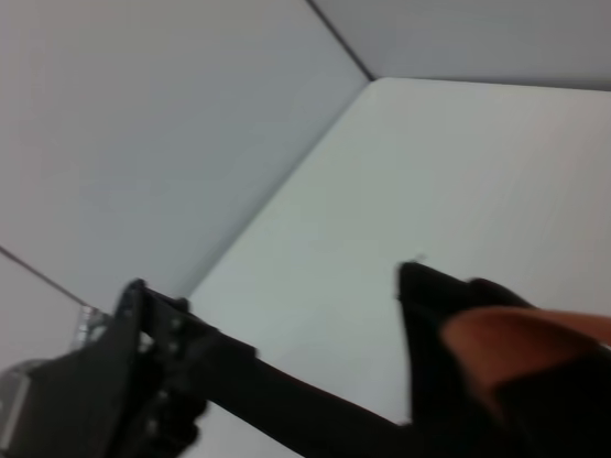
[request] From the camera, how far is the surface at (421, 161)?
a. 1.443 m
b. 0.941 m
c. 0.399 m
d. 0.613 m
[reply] d
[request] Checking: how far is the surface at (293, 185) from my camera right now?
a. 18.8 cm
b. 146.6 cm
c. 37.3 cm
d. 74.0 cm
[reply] d
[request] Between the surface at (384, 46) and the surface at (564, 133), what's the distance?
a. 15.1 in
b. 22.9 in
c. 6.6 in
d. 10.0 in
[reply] d
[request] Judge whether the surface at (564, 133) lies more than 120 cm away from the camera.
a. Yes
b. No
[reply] b
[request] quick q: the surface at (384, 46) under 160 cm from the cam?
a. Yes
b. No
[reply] a
